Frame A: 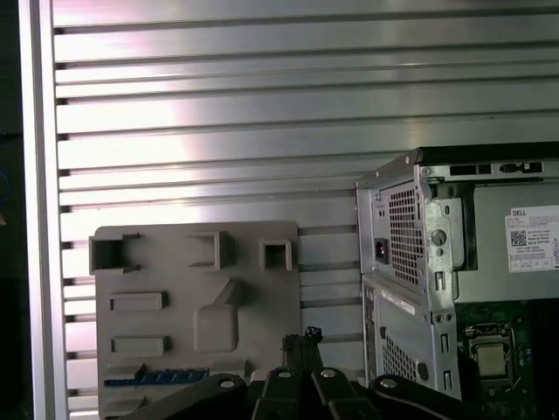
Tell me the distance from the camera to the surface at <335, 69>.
Its depth is about 15.3 inches.
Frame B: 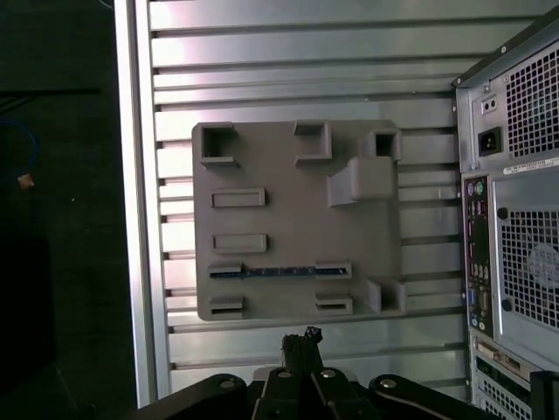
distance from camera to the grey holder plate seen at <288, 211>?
I'd estimate 14.4 inches.
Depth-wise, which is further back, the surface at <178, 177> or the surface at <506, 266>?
The surface at <178, 177>.
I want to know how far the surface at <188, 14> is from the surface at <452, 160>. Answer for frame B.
Looks like 12.9 inches.
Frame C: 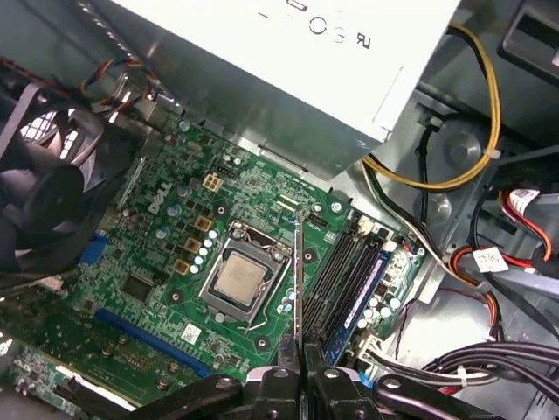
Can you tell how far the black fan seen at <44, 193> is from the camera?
Somewhere near 6.2 inches.
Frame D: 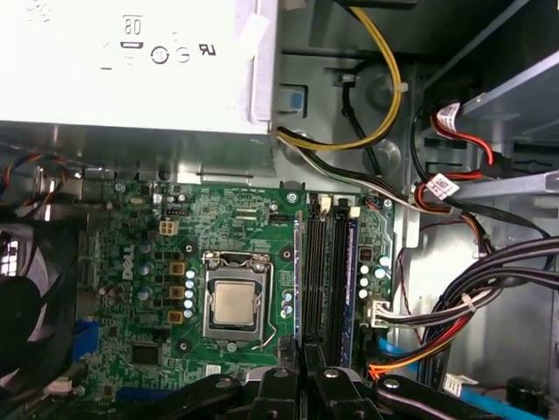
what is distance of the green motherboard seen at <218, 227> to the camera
Around 10.5 inches.
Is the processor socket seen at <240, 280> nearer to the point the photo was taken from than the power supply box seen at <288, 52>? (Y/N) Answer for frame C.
N.
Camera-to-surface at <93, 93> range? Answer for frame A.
Depth: 15.0 inches.
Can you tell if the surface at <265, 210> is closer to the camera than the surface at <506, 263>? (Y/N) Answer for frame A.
N.
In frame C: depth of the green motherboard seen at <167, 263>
Around 10.5 inches.
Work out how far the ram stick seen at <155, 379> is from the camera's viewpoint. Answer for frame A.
13.7 inches or so.
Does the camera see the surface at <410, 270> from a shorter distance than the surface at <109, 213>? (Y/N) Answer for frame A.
Y.
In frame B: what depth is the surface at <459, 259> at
It's 14.9 inches away.
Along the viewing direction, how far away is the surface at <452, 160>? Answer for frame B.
That's 14.9 inches.
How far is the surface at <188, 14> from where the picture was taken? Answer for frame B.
That's 14.6 inches.
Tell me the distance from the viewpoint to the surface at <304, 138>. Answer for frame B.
It's roughly 14.4 inches from the lens.
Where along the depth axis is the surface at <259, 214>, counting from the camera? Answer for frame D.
Somewhere near 10.5 inches.
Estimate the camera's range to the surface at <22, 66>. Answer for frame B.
About 47.4 inches.
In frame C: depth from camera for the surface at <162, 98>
Estimated at 10.9 inches.
